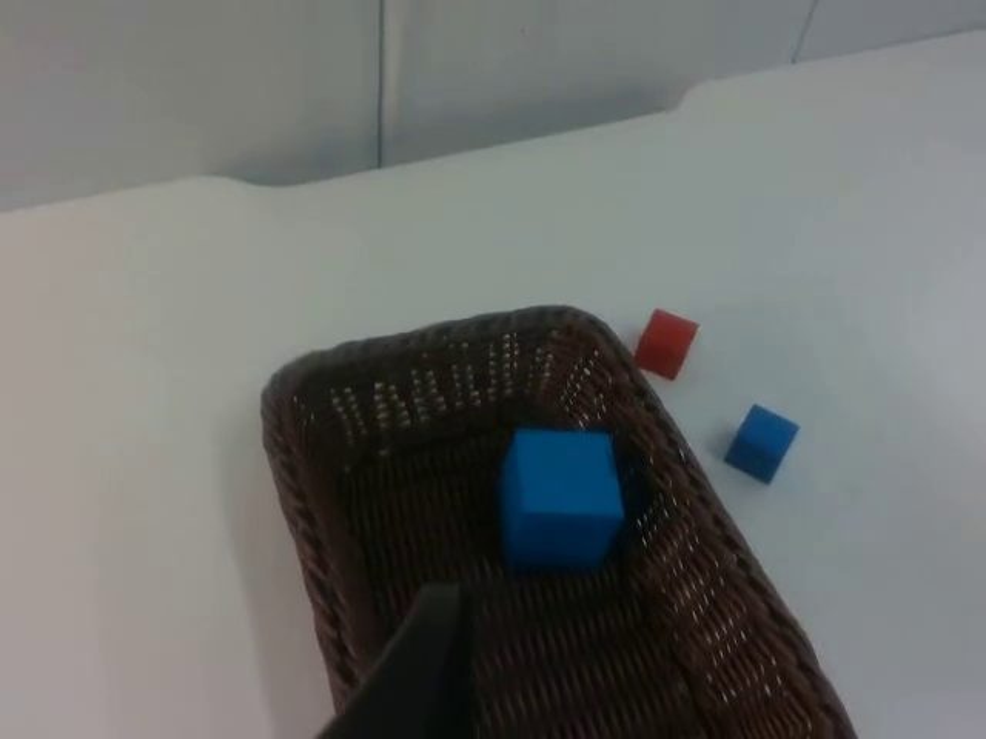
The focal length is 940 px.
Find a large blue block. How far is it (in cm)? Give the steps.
Pixel: (563, 496)
Opposite edges: (562, 431), (562, 568)
Size in the image = 568 − 431 = 137 px
Actual size ≈ 6.9 cm
Distance = focal length × actual size ÷ size in the image = 940 × 6.9 ÷ 137 = 47.3 cm
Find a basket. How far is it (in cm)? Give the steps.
Pixel: (295, 464)
Opposite edges: (313, 617), (722, 508)
Size in the image = √((722 − 313)² + (617 − 508)²) = 423 px
Actual size ≈ 19.3 cm
Distance = focal length × actual size ÷ size in the image = 940 × 19.3 ÷ 423 = 42.9 cm
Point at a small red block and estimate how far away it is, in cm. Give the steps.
Pixel: (666, 344)
Opposite edges: (652, 372), (676, 316)
Size in the image = √((676 − 652)² + (372 − 316)²) = 61 px
Actual size ≈ 3.8 cm
Distance = focal length × actual size ÷ size in the image = 940 × 3.8 ÷ 61 = 58.6 cm
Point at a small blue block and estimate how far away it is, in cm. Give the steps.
Pixel: (763, 441)
Opposite edges: (745, 471), (776, 415)
Size in the image = √((776 − 745)² + (471 − 415)²) = 64 px
Actual size ≈ 3.7 cm
Distance = focal length × actual size ÷ size in the image = 940 × 3.7 ÷ 64 = 54.3 cm
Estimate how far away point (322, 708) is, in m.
0.433
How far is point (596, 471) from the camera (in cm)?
45.6
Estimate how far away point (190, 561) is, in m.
0.476
